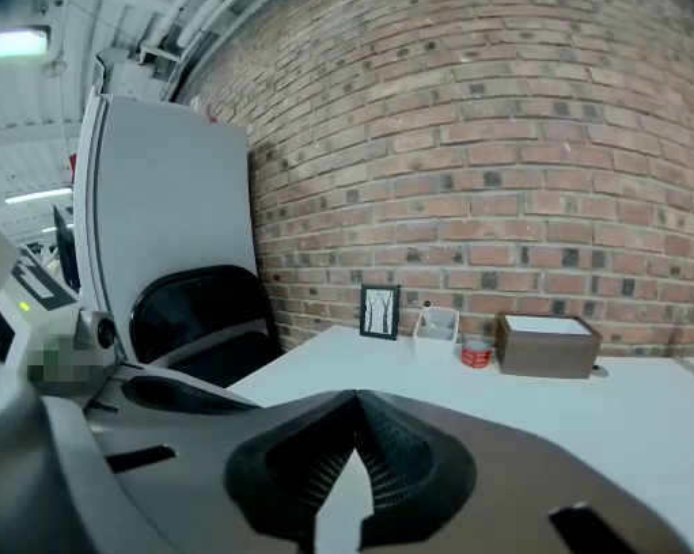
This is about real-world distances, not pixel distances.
How far do you reckon pixel x=484, y=154 is from pixel x=359, y=277? No need to be exact. 46 centimeters
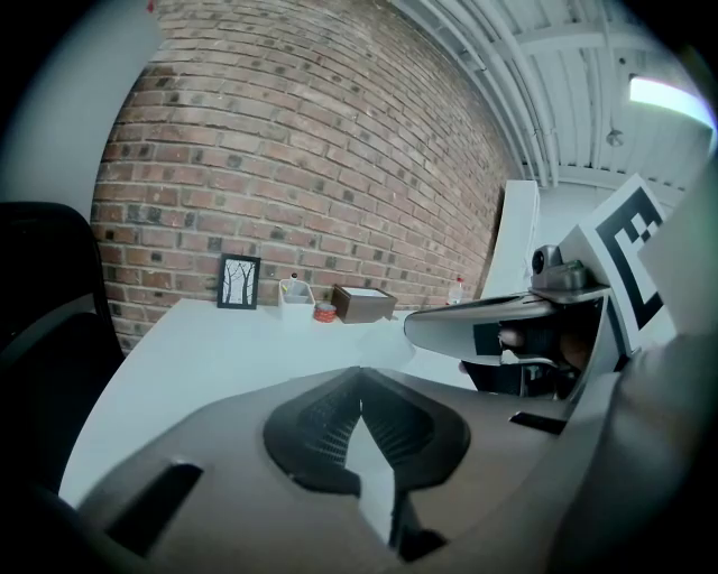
How far do you reckon pixel x=484, y=235 is from pixel x=230, y=281? No need to be exact. 155 centimeters
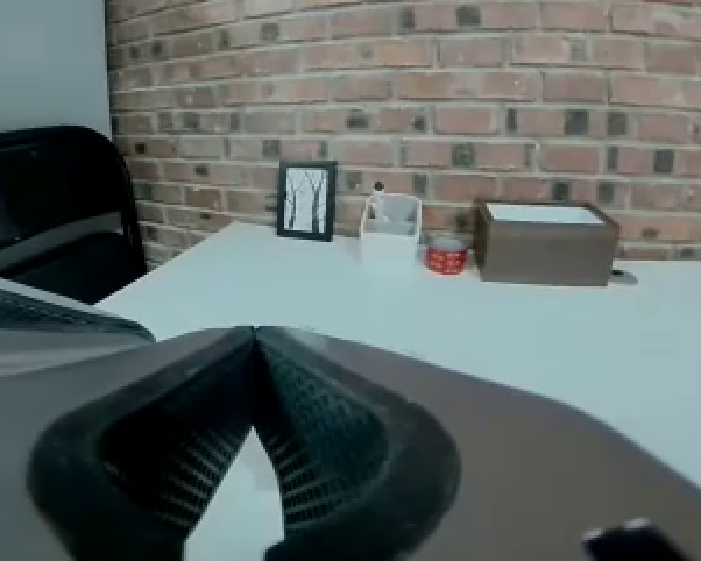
How far do you reckon pixel x=278, y=47 is from pixel x=392, y=285? No need to be exact. 47 centimeters
